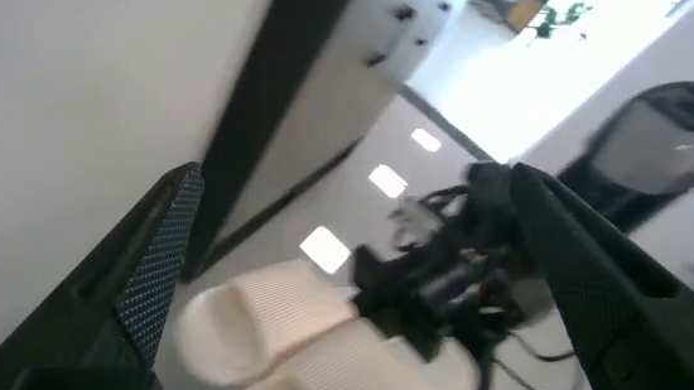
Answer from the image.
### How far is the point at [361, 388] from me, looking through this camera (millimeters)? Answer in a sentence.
I'd say 296 millimeters.

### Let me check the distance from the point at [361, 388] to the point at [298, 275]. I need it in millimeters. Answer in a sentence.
The distance is about 119 millimeters.

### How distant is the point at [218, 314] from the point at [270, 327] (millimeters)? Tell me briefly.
Just about 55 millimeters.

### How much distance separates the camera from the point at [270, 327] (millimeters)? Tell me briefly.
324 millimeters.

